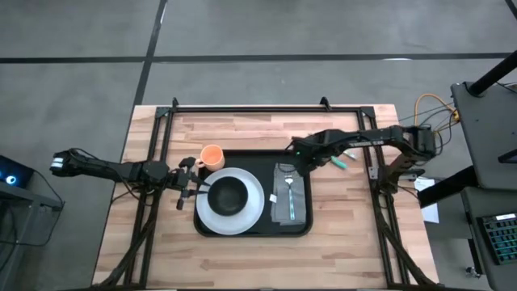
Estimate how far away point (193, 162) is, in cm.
91.7
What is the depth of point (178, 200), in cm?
87.1
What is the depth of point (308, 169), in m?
0.934
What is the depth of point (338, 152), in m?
0.780
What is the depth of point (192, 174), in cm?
92.0
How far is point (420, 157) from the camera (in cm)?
67.9
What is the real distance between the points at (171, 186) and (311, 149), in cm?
48.3
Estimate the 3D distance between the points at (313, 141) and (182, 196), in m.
0.488
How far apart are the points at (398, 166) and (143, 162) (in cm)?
82.9
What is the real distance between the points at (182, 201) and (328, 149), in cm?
50.9
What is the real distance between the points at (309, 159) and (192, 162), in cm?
42.7
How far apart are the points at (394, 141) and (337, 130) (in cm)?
16.2
